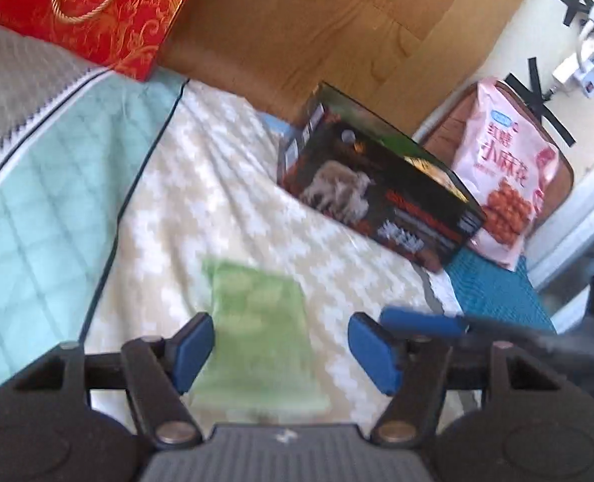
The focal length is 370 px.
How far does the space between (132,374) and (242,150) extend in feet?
0.91

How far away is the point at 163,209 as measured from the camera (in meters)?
0.22

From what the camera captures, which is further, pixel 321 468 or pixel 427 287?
pixel 427 287

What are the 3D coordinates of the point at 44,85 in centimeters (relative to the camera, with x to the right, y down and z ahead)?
(-19.3, -11.9, 22.0)

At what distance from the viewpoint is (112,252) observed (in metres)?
0.17

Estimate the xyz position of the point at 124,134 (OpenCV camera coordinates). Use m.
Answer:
(-0.127, -0.079, 0.246)

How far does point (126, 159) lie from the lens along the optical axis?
0.757 ft

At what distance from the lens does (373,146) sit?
0.30m

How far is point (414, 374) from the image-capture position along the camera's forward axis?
3.14 inches

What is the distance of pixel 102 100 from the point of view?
0.25 m

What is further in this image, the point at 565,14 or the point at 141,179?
the point at 565,14

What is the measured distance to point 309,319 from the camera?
0.744ft

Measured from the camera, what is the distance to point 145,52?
1.020 ft

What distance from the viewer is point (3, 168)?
153 millimetres

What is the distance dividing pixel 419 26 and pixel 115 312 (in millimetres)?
460

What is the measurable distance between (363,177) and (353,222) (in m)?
0.05

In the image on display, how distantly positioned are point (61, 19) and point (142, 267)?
0.939 feet

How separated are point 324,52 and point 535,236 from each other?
0.60 meters

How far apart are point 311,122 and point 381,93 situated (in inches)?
8.55

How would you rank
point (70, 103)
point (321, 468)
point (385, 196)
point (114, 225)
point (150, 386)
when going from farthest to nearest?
point (385, 196) → point (70, 103) → point (114, 225) → point (150, 386) → point (321, 468)

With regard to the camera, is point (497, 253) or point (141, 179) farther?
point (497, 253)

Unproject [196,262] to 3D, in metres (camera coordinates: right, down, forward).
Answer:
(-0.056, 0.012, 0.204)

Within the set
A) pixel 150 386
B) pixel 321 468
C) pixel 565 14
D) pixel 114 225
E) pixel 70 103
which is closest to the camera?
pixel 321 468
